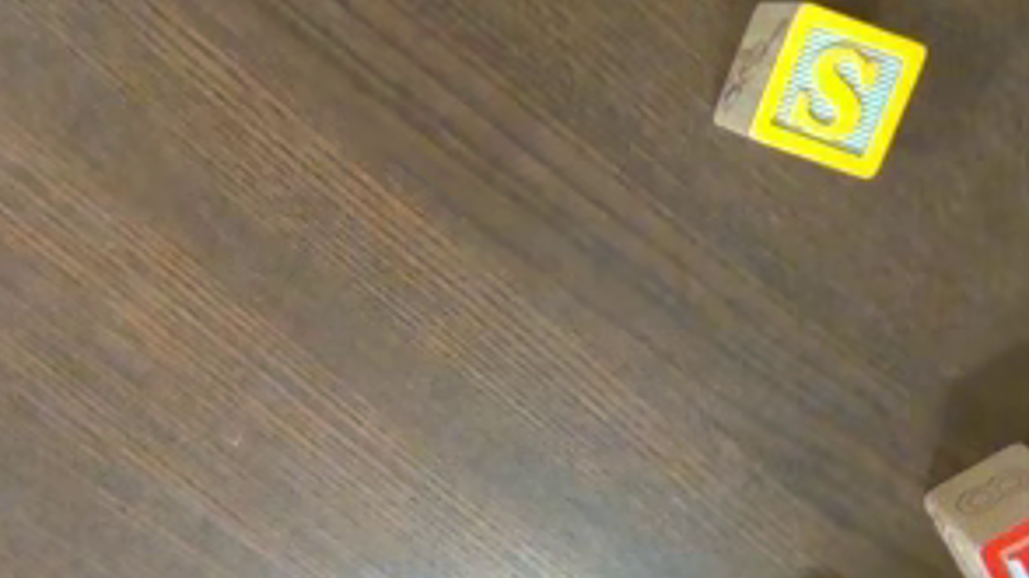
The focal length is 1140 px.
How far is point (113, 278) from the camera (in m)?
0.28
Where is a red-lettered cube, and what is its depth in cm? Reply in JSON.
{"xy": [1016, 520], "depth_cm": 27.1}
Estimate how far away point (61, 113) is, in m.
0.27
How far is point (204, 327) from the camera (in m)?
0.28
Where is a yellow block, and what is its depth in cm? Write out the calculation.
Position in the image: (848, 71)
Edge pixels: (812, 158), (864, 24)
Span in the image = √((864 − 812)² + (158 − 24)²) = 144 px
Actual span ≈ 3.0 cm
Distance = focal length × actual span / span in the image = 1140 × 3.0 / 144 = 23.8 cm
